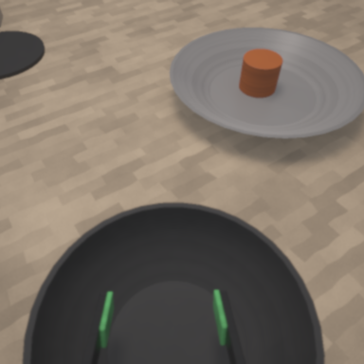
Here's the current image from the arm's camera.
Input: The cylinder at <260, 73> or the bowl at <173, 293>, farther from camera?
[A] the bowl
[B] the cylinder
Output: B
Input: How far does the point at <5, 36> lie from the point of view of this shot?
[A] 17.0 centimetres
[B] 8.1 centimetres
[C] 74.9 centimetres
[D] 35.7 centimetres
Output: D
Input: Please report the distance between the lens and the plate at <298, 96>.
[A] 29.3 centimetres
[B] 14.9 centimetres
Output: A
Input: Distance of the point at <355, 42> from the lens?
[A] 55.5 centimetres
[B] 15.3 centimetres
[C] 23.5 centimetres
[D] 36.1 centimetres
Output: D
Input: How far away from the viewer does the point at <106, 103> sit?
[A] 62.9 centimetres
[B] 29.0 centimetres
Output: B
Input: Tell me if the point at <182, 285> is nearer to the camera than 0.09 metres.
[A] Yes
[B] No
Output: B
